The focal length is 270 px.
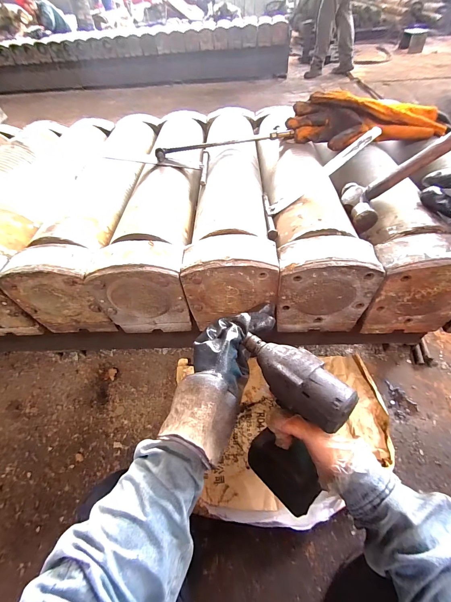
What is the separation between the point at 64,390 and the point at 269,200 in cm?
90.0

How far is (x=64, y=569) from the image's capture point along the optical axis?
0.800 feet

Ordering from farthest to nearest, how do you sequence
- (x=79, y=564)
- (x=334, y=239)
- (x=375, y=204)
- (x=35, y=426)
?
(x=35, y=426), (x=375, y=204), (x=334, y=239), (x=79, y=564)

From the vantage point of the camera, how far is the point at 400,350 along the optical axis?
94.2 cm

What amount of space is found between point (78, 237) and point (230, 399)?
0.402 metres

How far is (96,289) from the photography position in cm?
44.9

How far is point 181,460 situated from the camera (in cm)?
30.0

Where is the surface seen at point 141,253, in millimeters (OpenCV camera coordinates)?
(-137, -77, 432)

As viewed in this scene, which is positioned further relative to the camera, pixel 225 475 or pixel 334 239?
pixel 225 475

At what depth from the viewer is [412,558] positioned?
0.255 meters

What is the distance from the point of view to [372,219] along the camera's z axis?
469 millimetres

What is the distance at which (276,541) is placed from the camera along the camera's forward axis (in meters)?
0.660

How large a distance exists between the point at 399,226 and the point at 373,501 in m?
0.398

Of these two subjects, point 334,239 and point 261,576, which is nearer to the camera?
point 334,239

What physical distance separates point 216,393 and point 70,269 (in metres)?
0.324

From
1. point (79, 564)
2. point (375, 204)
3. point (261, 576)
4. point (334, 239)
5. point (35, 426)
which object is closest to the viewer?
point (79, 564)

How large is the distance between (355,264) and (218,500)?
666 millimetres

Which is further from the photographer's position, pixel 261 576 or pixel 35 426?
pixel 35 426

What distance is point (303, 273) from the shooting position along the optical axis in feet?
1.337

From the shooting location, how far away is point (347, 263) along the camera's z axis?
15.59 inches

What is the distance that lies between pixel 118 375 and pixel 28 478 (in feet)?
1.150

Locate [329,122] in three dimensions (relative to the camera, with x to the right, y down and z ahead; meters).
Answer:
(0.251, -0.430, 0.639)

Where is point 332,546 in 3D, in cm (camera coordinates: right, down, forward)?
(26.0, 59.8, 64.5)
